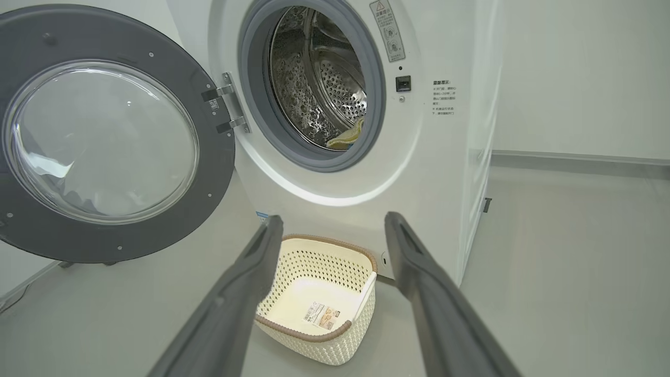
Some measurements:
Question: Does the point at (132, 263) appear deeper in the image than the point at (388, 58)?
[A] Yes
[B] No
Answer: A

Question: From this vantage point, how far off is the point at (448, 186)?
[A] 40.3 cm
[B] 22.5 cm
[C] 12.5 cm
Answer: A

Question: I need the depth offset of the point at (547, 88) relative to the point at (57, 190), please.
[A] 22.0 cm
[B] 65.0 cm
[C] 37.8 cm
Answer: C

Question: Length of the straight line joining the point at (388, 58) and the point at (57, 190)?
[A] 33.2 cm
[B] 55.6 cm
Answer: B

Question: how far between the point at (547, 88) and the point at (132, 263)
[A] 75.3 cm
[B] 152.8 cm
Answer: B

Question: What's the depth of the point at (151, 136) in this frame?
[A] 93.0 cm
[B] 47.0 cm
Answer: B

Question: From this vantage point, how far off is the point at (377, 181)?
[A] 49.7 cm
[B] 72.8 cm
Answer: A

